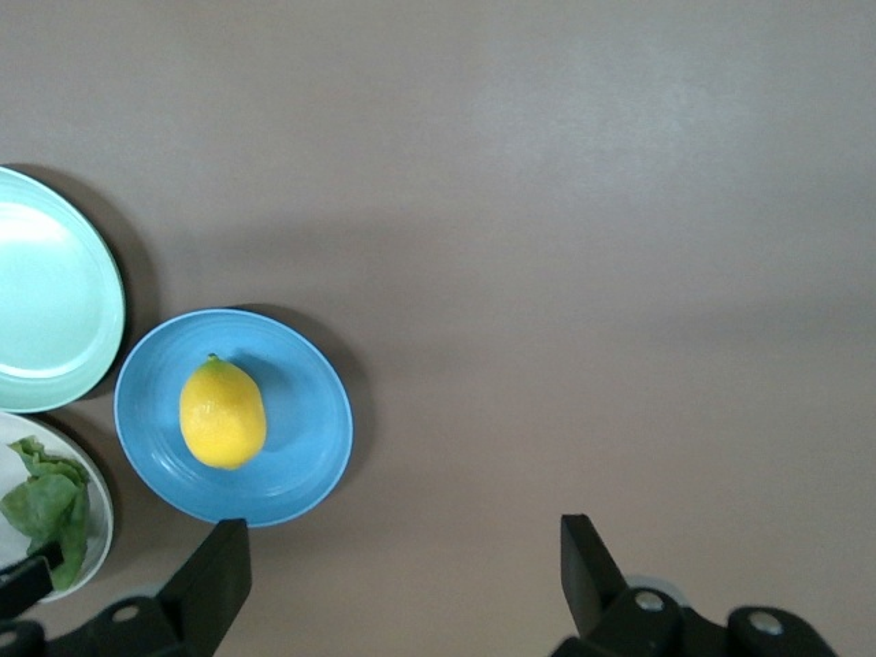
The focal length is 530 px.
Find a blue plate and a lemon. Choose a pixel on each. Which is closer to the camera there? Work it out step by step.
Blue plate: pixel (299, 466), depth ~ 46.2 cm
Lemon: pixel (223, 423), depth ~ 39.5 cm
Compare the depths: 39.5 < 46.2
Closer to the camera: lemon
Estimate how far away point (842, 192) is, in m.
0.41
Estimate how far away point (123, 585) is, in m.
0.51
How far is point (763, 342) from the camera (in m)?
0.44
